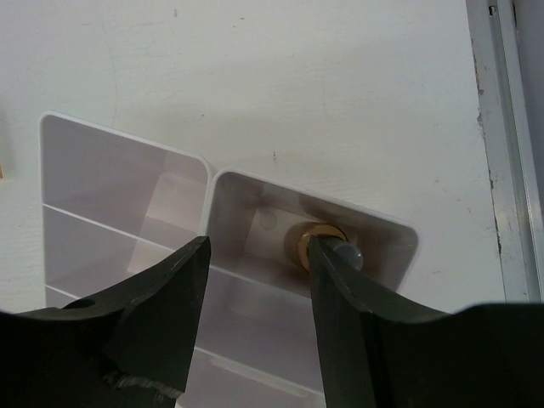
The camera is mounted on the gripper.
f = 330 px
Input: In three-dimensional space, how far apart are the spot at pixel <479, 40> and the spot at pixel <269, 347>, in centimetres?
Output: Roughly 31.0 cm.
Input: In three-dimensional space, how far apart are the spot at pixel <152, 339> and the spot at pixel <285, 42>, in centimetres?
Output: Roughly 27.9 cm.
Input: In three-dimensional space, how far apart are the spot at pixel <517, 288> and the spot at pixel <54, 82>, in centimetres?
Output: Roughly 45.1 cm.
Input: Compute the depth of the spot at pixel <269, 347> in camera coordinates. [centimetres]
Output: It's roughly 21.0 cm from the lens.
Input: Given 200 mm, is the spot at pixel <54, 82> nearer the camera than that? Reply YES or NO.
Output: NO
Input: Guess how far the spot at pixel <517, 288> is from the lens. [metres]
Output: Maybe 0.270 m.
